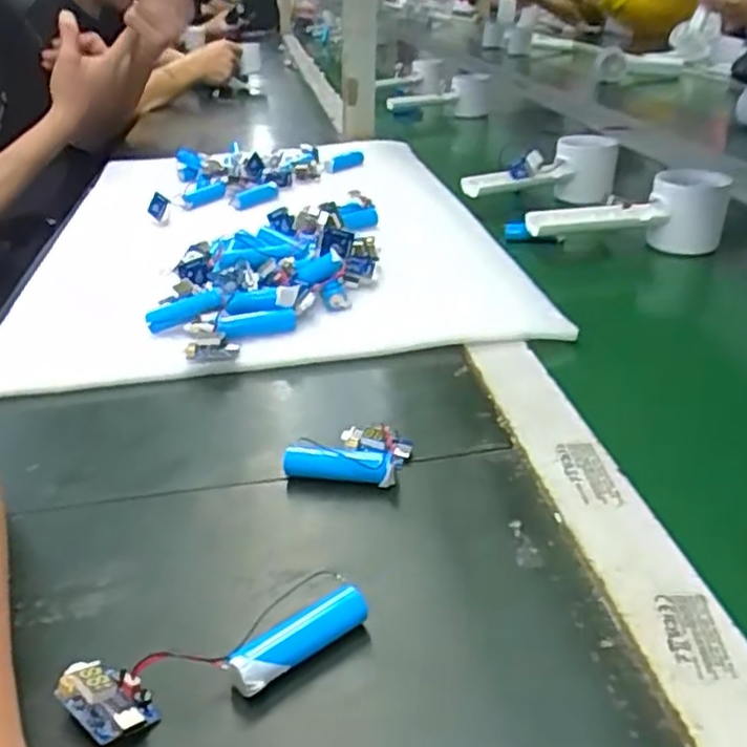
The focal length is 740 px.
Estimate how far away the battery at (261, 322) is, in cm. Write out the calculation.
Edges: (215, 329), (297, 319)
Physical span ≈ 5.1 cm
Span in pixels = √((297 − 215)² + (329 − 319)²) = 83 px
Distance = focal length × physical span / span in pixels = 740 × 5.1 / 83 = 45.5 cm
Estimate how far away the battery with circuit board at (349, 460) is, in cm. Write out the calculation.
Edges: (288, 446), (410, 460)
Physical span ≈ 5.8 cm
Span in pixels = √((410 − 288)² + (460 − 446)²) = 123 px
Distance = focal length × physical span / span in pixels = 740 × 5.8 / 123 = 34.9 cm
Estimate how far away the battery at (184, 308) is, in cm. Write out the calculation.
Edges: (146, 323), (223, 295)
Physical span ≈ 5.2 cm
Span in pixels = √((223 − 146)² + (323 − 295)²) = 82 px
Distance = focal length × physical span / span in pixels = 740 × 5.2 / 82 = 46.9 cm
